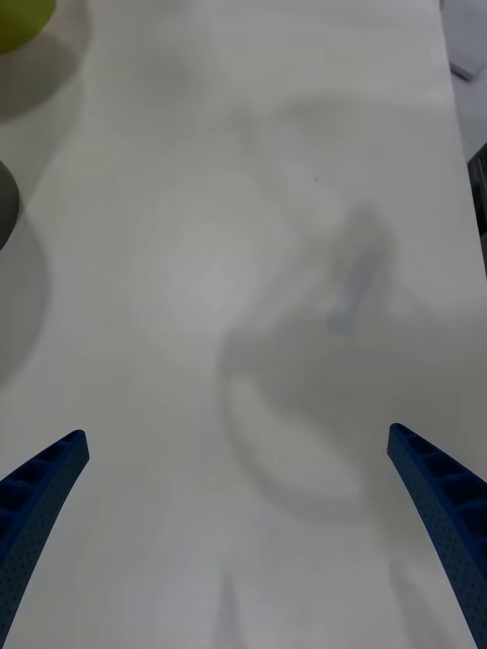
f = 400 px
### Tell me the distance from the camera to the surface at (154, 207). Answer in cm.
37.5

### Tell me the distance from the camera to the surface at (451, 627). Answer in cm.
27.0

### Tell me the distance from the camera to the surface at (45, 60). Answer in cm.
43.6

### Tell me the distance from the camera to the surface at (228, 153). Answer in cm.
38.7

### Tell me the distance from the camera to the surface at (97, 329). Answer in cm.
34.6

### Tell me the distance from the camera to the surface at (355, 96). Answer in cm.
39.7

